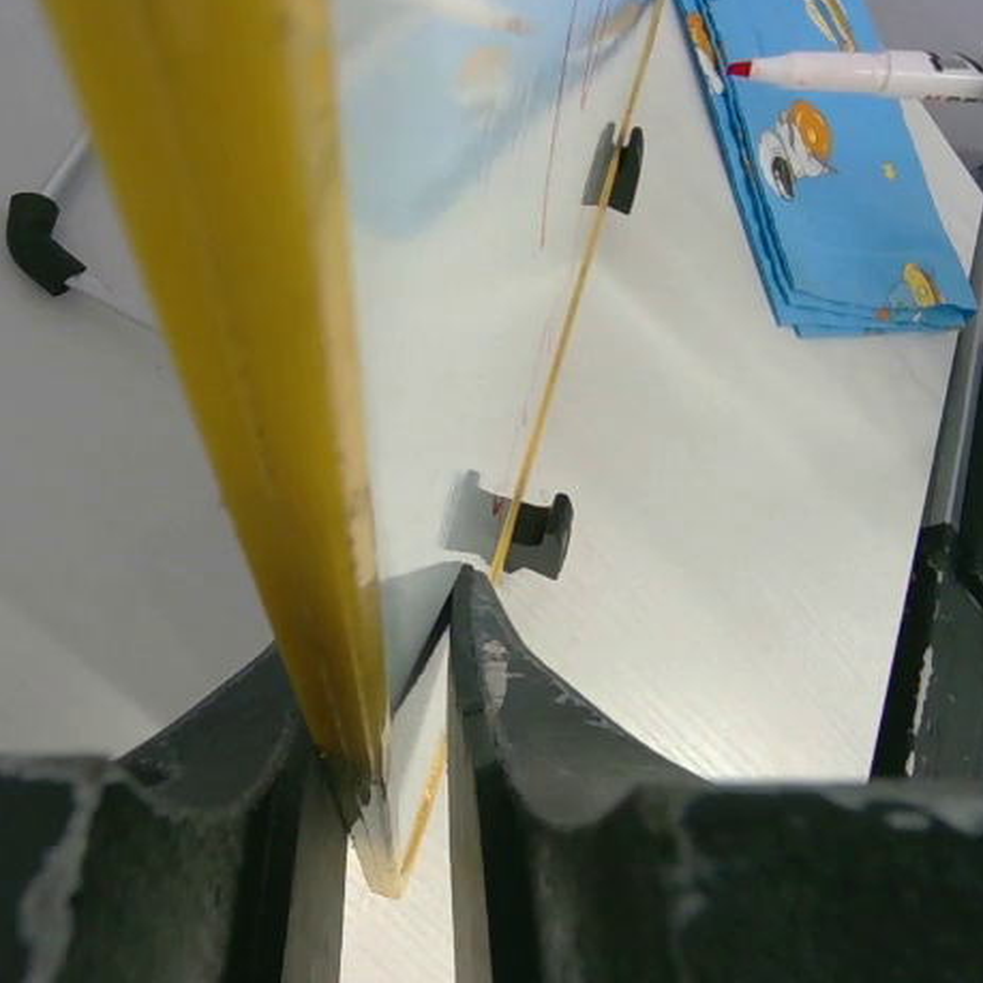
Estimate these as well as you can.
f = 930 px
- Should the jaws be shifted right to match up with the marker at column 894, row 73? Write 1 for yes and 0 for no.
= 1
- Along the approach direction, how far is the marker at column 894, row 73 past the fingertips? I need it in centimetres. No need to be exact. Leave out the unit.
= 12
